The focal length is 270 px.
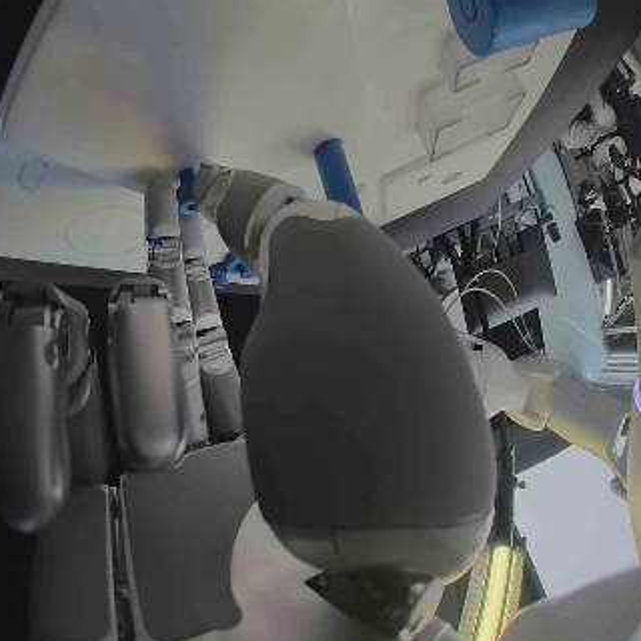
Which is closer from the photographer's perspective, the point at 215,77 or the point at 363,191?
the point at 215,77

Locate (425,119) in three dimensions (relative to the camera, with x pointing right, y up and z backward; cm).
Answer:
(6.9, 9.5, -14.3)

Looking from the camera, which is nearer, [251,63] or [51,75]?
[51,75]

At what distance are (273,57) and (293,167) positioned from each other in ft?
0.24

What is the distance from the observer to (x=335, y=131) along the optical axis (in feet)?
0.45

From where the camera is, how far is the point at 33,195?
0.08 metres

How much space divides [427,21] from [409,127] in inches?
3.04

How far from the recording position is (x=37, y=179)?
0.07 m

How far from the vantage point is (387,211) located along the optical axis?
0.994 ft

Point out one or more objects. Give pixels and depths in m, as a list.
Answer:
- oblong peg (335, 171): 0.126 m

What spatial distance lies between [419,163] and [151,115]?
20.7cm

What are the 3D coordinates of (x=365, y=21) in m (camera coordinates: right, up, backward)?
(0.023, 0.090, -0.078)

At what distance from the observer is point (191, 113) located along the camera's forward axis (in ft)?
0.28

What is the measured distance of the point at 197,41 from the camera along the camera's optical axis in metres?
0.06

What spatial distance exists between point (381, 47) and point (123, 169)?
0.408 ft

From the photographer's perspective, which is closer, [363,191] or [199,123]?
[199,123]

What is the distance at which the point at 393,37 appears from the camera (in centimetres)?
8.9

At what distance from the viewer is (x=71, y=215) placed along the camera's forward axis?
0.350 ft
